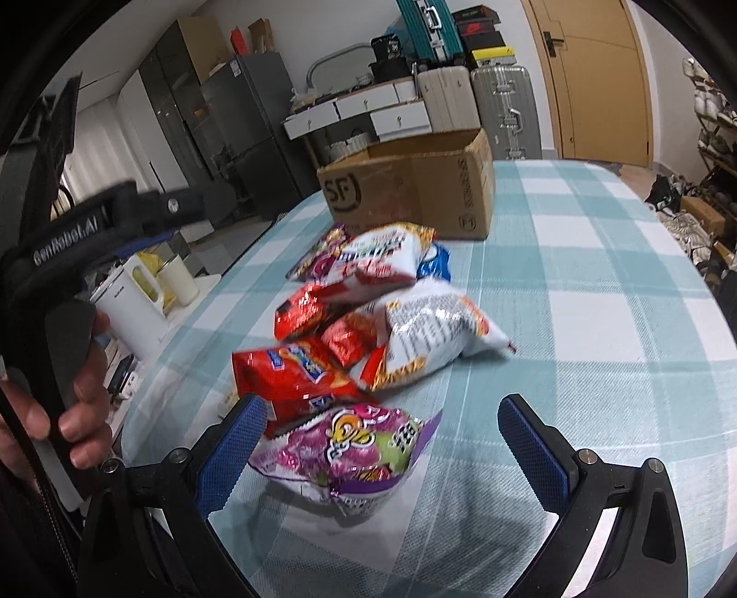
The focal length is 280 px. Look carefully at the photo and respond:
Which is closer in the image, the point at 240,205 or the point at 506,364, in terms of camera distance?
the point at 506,364

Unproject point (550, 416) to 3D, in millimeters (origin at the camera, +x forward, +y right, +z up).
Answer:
(139, 100, -58)

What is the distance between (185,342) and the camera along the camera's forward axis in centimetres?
33.2

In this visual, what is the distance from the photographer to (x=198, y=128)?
168.1cm

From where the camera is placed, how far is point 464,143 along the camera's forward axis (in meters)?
0.332

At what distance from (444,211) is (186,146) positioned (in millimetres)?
2924

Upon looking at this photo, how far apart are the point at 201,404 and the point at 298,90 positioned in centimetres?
247.1

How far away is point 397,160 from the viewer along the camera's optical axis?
253 millimetres

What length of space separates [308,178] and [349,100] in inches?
30.30

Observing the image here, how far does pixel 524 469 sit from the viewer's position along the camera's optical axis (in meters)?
0.080

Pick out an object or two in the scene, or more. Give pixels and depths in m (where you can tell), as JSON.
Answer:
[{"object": "purple-and-pink packet", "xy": [350, 451], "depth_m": 0.110}, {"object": "white kettle", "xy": [134, 304]}, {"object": "red packet", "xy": [295, 373], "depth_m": 0.158}]

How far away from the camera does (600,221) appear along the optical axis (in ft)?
0.823

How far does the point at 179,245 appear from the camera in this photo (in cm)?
145.4

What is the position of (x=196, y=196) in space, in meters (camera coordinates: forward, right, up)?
(0.101, -0.085, 0.057)

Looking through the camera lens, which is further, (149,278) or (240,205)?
(240,205)

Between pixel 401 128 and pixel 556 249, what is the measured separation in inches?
64.60

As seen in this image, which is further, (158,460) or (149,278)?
(149,278)

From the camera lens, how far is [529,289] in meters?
0.216
